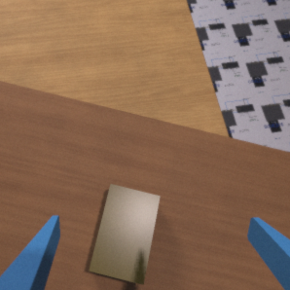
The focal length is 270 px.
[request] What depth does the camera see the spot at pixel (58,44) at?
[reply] About 39.3 cm.
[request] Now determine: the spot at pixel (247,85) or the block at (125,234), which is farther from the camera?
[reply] The spot at pixel (247,85).
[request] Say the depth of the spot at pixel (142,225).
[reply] About 29.3 cm.
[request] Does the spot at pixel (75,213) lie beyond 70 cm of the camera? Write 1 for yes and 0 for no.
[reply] 0
